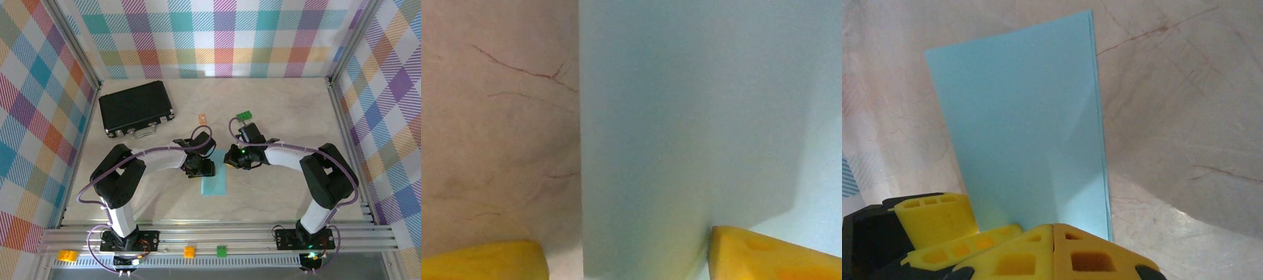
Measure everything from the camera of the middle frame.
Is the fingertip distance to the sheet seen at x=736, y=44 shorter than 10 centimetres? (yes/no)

Yes

